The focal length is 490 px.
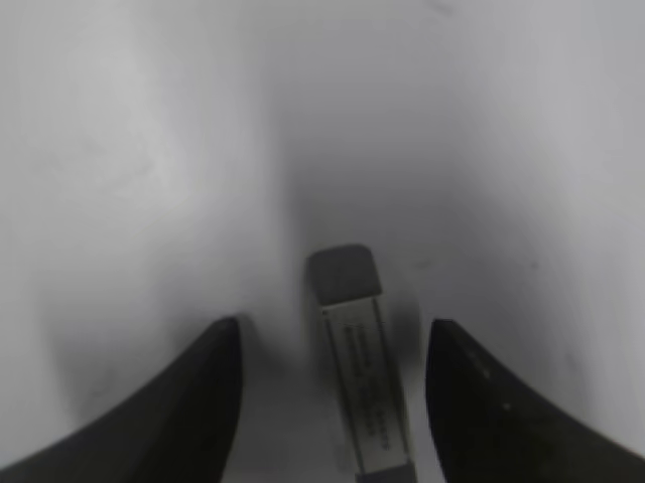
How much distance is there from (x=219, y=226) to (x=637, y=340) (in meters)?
0.12

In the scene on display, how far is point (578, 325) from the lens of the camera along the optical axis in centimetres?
13.4

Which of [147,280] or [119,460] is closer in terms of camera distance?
[119,460]

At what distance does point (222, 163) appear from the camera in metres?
0.11

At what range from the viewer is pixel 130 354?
0.12m

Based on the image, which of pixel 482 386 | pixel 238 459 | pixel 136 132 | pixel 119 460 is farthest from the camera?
pixel 238 459

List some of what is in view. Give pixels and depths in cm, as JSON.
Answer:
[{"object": "eraser", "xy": [361, 382], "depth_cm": 12.2}]

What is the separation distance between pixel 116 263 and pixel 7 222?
0.02 metres

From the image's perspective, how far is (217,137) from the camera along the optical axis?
11.2cm

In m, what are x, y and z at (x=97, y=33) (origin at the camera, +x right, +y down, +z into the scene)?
(-0.047, -0.040, 0.104)

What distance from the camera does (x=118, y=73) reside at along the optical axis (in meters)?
0.11

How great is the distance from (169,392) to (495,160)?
89 millimetres

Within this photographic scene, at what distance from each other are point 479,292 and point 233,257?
6.3 cm

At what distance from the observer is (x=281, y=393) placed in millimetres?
129

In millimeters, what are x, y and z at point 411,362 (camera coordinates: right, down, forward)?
(23, 37, 131)

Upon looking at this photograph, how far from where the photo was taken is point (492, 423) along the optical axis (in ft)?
0.26

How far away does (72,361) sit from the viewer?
0.12m

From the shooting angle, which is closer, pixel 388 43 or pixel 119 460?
pixel 119 460
